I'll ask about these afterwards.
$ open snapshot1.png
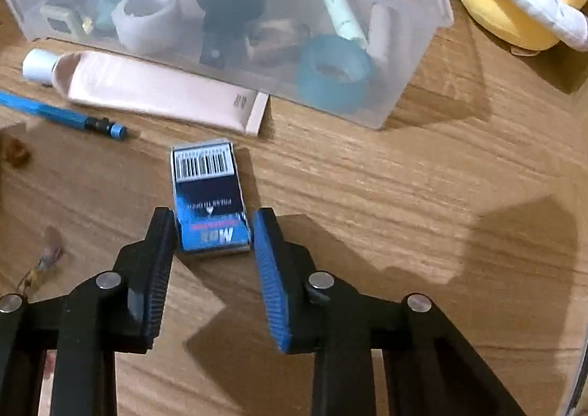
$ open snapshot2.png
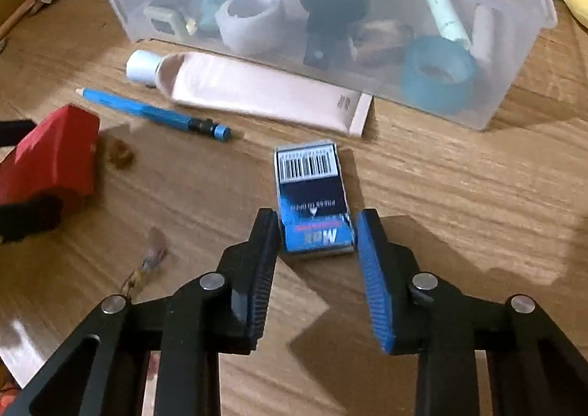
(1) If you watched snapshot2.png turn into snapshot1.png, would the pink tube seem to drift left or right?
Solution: left
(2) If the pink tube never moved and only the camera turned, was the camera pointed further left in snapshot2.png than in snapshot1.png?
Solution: yes
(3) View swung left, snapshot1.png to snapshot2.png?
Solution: yes
